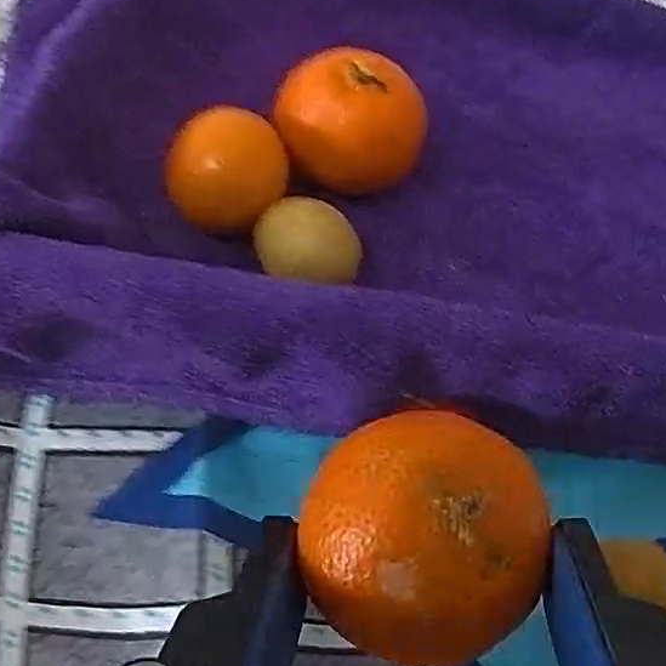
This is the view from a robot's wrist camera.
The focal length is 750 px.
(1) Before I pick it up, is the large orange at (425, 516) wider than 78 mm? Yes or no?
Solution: No.
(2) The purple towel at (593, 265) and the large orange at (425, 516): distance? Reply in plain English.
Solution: The purple towel at (593, 265) and the large orange at (425, 516) are 140 mm apart.
